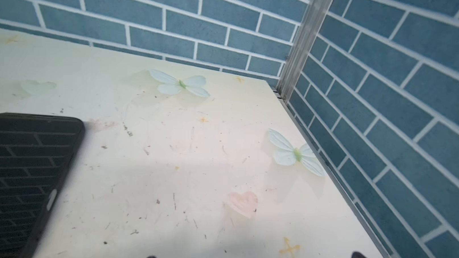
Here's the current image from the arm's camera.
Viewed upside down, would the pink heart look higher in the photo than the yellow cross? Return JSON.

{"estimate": "no"}

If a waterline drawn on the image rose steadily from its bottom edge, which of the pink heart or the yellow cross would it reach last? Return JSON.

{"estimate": "the pink heart"}

